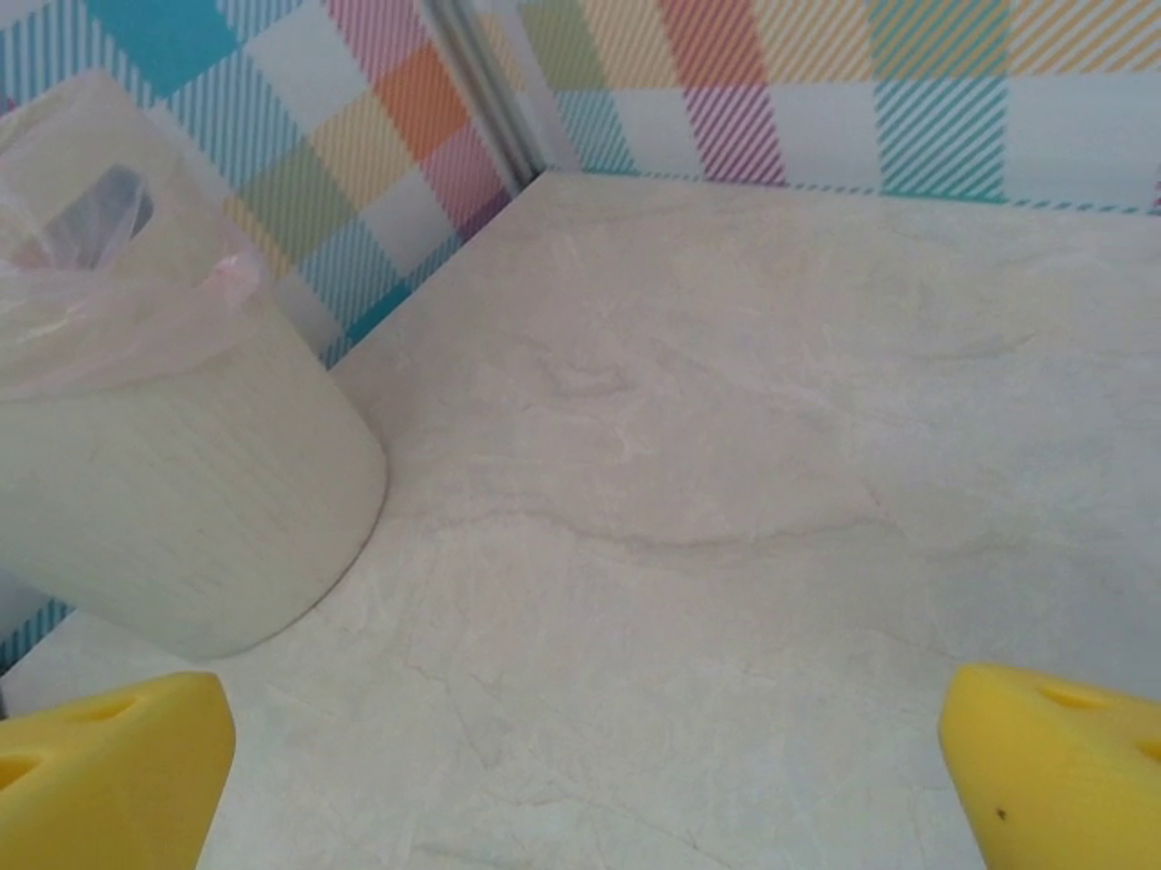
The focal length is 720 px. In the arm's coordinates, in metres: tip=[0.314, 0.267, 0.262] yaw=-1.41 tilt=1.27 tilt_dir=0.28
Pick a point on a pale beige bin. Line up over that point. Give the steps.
Pale beige bin: pixel (191, 506)
Where the gripper would land: below the picture
Error right in the picture ≈ -0.280 m
Error up in the picture ≈ 0.215 m
Picture right, in the arm's axes = (cos(yaw), sin(yaw)) = (cos(-1.41), sin(-1.41)) = (0.160, -0.987)
Picture up, in the arm's axes = (-sin(yaw), cos(yaw)) = (0.987, 0.160)
Move = error right * picture right + error up * picture up = -0.280 * (0.160, -0.987) + 0.215 * (0.987, 0.160) = (0.167, 0.311) m
Goal = tip + move = (0.314, 0.267) + (0.167, 0.311) = (0.481, 0.578) m
Distance to move = sqrt(0.167^2 + 0.311^2) = 0.353 m
Lined up already (within 0.02 m)? 0.353 >= 0.02, so no
